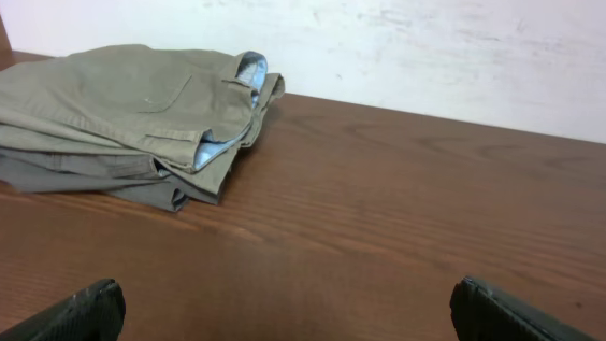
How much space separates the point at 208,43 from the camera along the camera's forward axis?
574 mm

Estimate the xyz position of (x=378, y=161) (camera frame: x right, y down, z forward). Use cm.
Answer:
(10.0, -1.1, 46.7)

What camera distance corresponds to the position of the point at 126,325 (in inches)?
9.34

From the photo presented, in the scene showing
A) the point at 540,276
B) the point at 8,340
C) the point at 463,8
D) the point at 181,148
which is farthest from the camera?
the point at 463,8

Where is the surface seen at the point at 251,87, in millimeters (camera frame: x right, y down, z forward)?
(-61, -98, 413)

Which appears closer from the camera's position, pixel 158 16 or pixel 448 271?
pixel 448 271

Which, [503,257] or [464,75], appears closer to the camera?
[503,257]

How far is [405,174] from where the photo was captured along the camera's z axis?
451 millimetres

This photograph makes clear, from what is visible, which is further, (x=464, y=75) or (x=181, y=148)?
(x=464, y=75)

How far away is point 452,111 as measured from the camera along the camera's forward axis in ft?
2.005

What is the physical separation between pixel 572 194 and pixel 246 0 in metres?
0.536

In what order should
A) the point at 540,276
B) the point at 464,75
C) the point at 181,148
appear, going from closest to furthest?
the point at 181,148, the point at 540,276, the point at 464,75

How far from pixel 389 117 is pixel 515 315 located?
0.533 metres

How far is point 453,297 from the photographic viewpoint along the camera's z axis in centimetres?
9.8

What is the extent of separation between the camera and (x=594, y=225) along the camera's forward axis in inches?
16.62

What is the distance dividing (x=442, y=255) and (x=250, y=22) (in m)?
0.438

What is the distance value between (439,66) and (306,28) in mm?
223

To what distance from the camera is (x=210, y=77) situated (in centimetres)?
44.7

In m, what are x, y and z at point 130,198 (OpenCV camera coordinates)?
(-0.168, 0.027, 0.332)

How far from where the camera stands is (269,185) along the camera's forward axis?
390mm

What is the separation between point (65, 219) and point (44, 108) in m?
0.112

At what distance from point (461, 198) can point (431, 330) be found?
7.91 inches

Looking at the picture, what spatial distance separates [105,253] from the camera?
0.926ft
